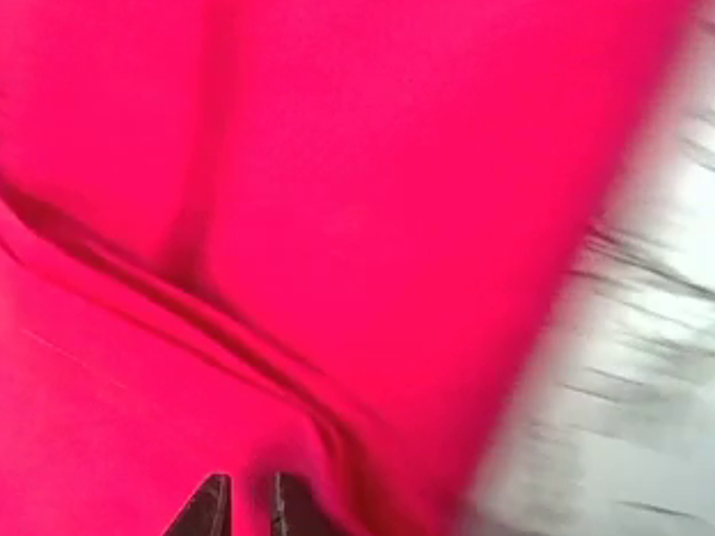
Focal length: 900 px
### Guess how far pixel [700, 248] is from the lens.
0.102 meters

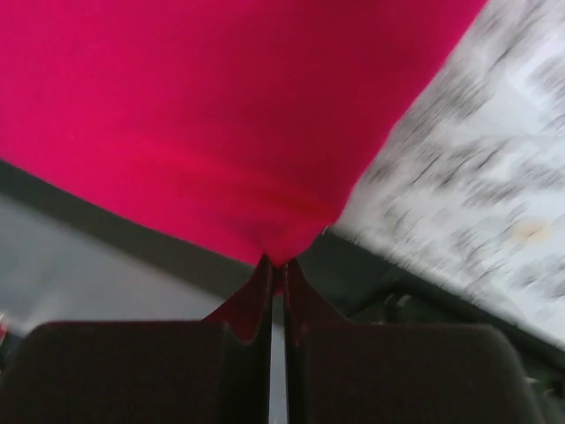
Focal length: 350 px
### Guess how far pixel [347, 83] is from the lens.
0.103 meters

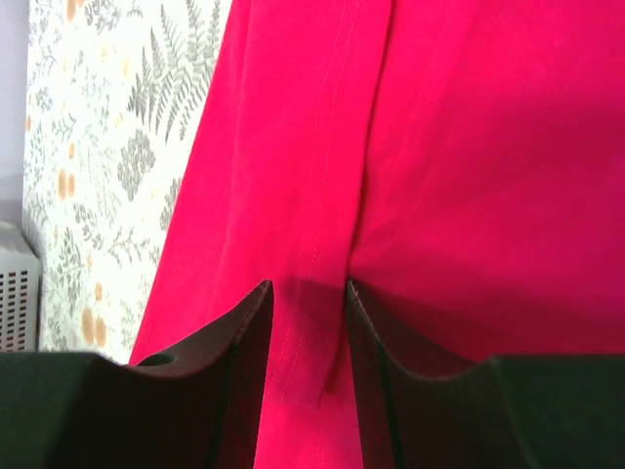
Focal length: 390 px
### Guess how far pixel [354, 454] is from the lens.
0.151 meters

